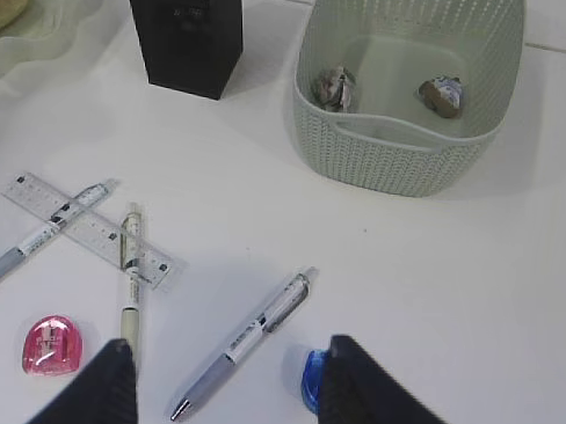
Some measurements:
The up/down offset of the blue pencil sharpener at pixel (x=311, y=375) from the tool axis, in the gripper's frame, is 6.6 inches down.
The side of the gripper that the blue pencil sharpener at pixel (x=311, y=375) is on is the right.
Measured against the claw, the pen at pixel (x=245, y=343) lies right.
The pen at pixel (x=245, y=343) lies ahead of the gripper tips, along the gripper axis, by 9.1 inches.
